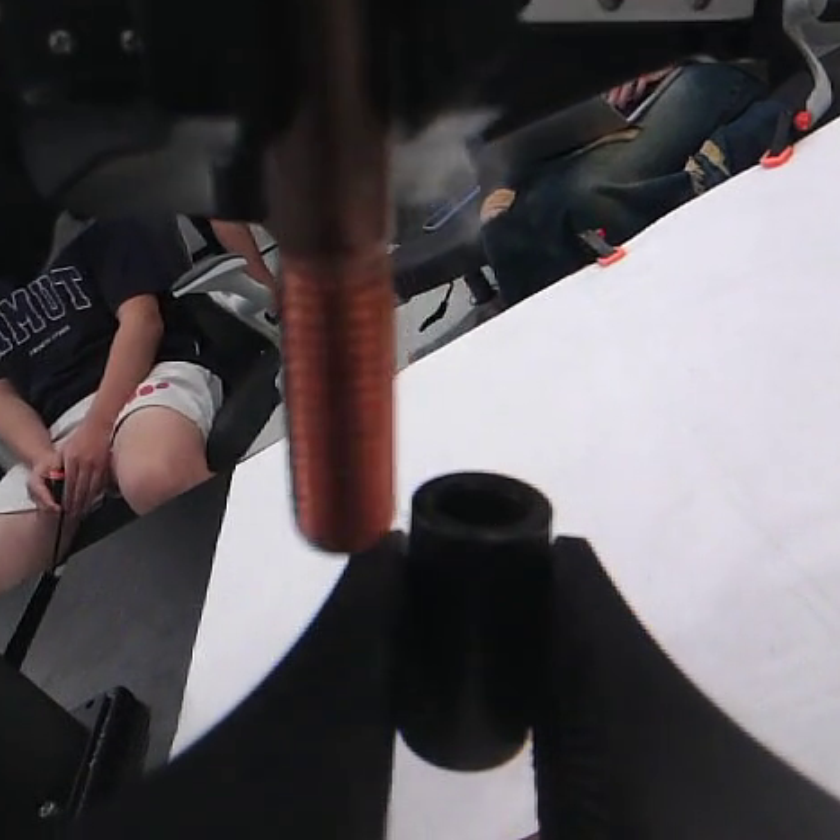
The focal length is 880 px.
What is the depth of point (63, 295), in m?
1.61
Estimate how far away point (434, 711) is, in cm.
11.3
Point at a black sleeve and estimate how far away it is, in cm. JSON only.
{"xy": [470, 614], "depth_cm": 10.8}
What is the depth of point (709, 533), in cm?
37.4
